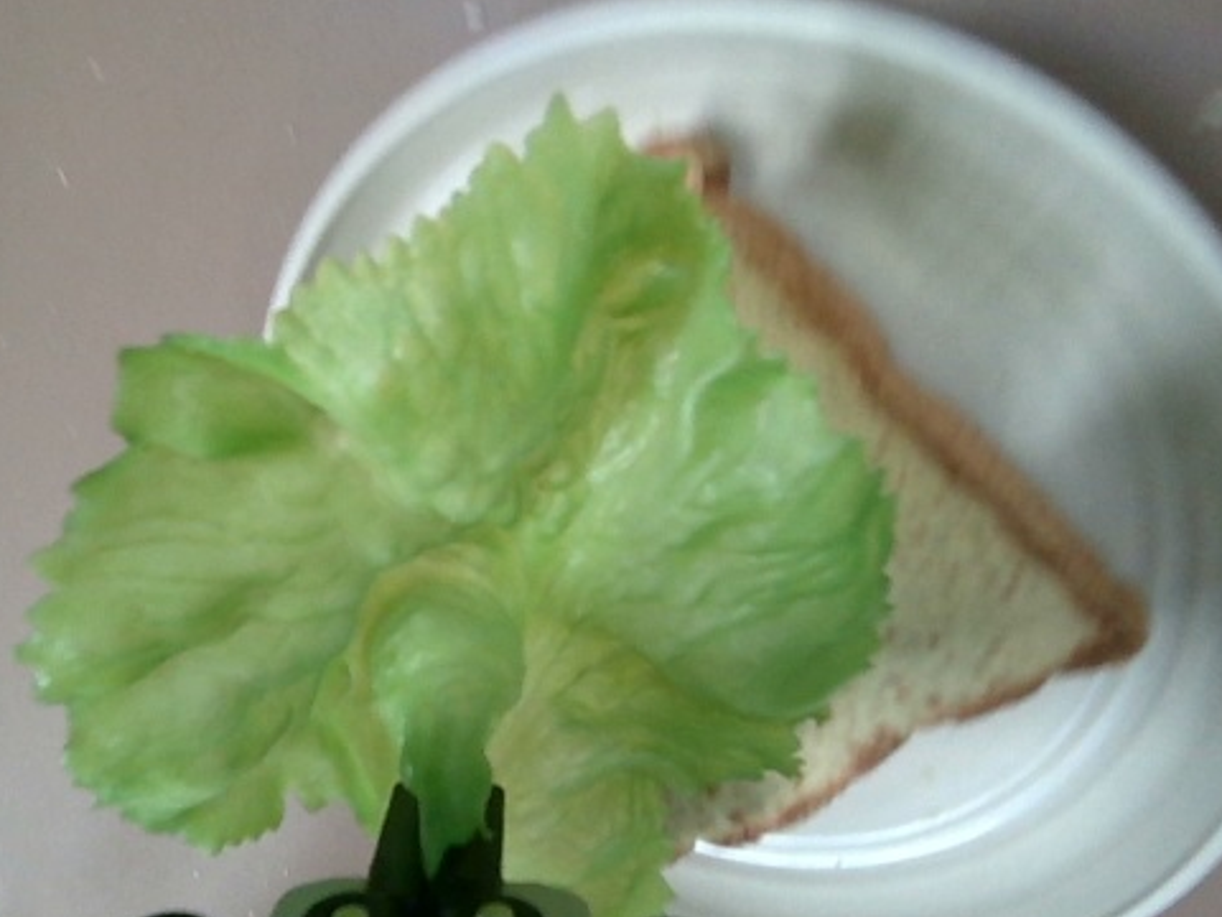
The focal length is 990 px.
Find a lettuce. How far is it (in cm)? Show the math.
Pixel: (507, 526)
Endpoints: (102, 799), (811, 388)
Apparent size = √((811 − 102)² + (799 − 388)²) = 820 px
True size ≈ 12.3 cm
Distance from the camera = focal length × true size / apparent size = 990 × 12.3 / 820 = 14.8 cm
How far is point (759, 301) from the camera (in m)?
0.166
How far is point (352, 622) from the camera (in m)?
0.146
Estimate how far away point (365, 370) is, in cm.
13.7
